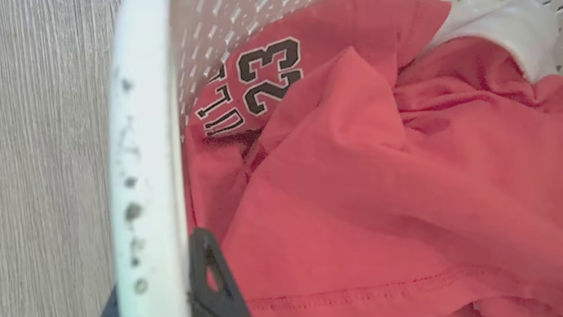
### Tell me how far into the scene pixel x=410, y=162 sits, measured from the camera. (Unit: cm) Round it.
Around 15 centimeters

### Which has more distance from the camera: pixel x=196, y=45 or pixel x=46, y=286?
Pixel x=46, y=286

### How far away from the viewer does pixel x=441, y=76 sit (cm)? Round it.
Around 23 centimeters

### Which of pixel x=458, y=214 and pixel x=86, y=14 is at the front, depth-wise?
Pixel x=458, y=214

